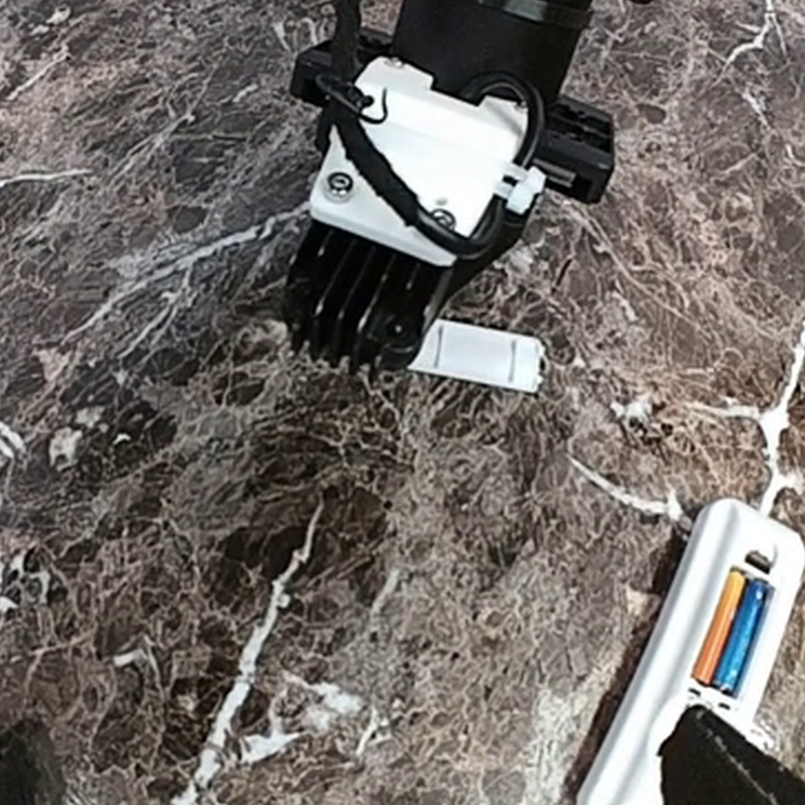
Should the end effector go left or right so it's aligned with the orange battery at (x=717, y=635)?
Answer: right
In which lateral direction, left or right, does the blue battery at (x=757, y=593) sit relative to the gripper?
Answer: right
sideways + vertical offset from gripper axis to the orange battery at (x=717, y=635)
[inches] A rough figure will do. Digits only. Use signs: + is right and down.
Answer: (5, 4)
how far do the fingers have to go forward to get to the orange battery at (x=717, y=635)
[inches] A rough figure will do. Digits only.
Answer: 4
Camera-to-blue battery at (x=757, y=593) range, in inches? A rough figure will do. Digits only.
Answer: 9
